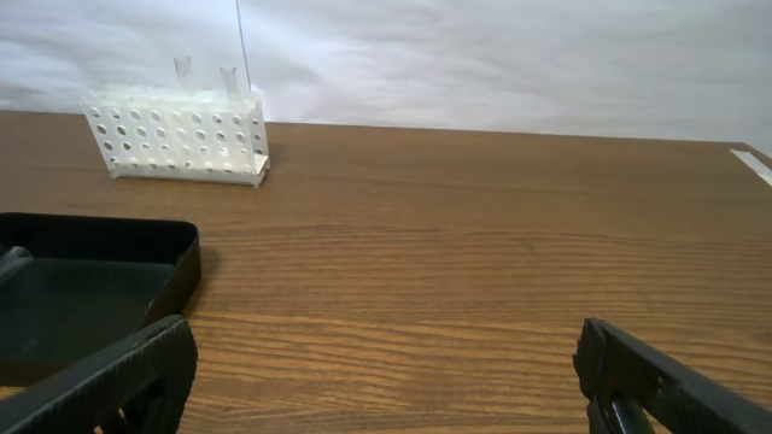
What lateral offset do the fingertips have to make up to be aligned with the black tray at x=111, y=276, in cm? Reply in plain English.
Taken left-right from the claw, the black tray at x=111, y=276 is located 23.7 centimeters to the left.
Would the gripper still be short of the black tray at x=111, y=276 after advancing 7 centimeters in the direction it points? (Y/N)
Y
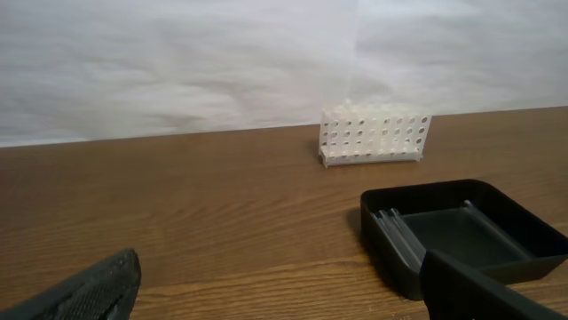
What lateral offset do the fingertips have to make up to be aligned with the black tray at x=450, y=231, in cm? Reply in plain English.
Taken left-right from the claw, the black tray at x=450, y=231 is located 20.9 centimeters to the right.
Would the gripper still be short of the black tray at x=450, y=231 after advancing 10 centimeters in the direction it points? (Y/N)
Y
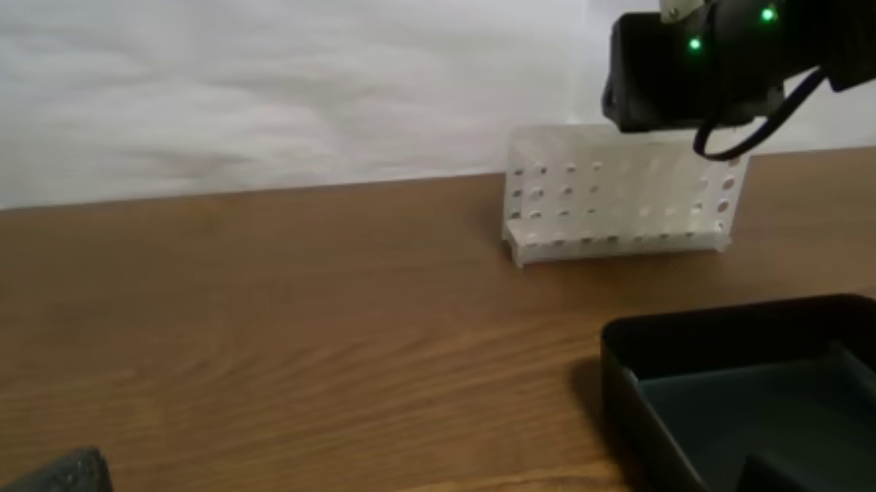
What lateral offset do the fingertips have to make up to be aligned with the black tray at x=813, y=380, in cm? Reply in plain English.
Taken left-right from the claw, the black tray at x=813, y=380 is located 22.9 centimeters to the right.
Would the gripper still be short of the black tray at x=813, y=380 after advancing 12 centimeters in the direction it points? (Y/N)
Y
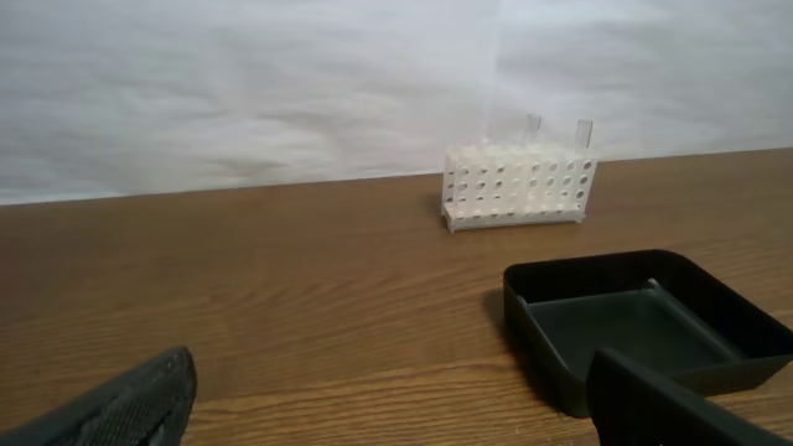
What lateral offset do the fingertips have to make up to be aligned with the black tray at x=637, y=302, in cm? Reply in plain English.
Taken left-right from the claw, the black tray at x=637, y=302 is located 23.0 centimeters to the right.
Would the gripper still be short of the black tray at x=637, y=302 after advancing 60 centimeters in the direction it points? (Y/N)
N
